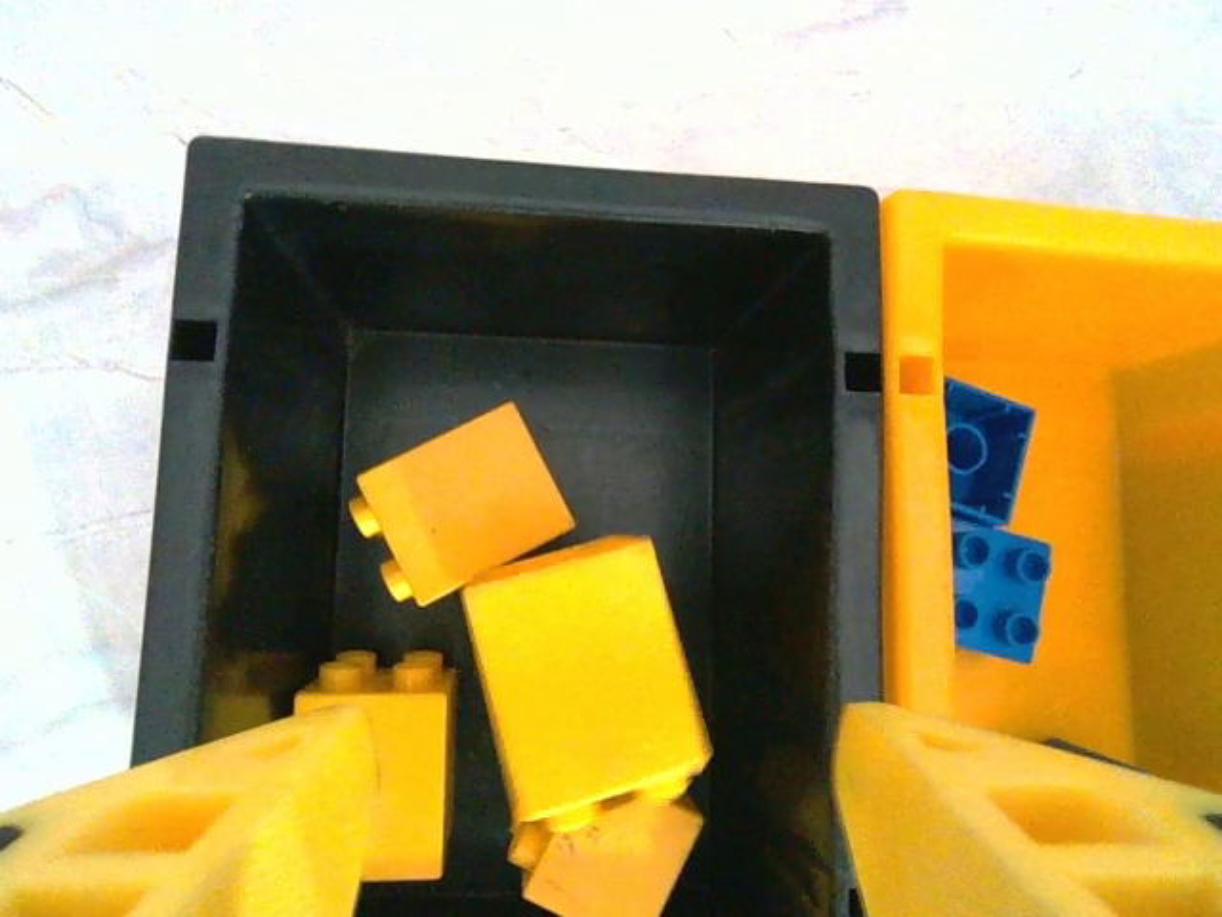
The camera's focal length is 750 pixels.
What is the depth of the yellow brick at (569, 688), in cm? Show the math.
Actual size ≈ 3.9 cm
Edge pixels: (489, 711), (682, 657)
Size in pixels = sqrt((682 - 489)^2 + (711 - 657)^2) = 200 px
Distance from the camera = focal length * actual size / size in pixels = 750 * 3.9 / 200 = 14.6 cm
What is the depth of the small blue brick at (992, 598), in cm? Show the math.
Actual size ≈ 3.1 cm
Edge pixels: (983, 651), (1005, 531)
Size in pixels = sqrt((1005 - 983)^2 + (651 - 531)^2) = 122 px
Distance from the camera = focal length * actual size / size in pixels = 750 * 3.1 / 122 = 19.1 cm
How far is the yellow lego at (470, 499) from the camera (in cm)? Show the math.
Actual size ≈ 3.7 cm
Edge pixels: (389, 541), (542, 464)
Size in pixels = sqrt((542 - 389)^2 + (541 - 464)^2) = 171 px
Distance from the camera = focal length * actual size / size in pixels = 750 * 3.7 / 171 = 16.2 cm
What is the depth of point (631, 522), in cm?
20.0
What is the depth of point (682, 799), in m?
0.167
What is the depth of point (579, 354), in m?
0.203
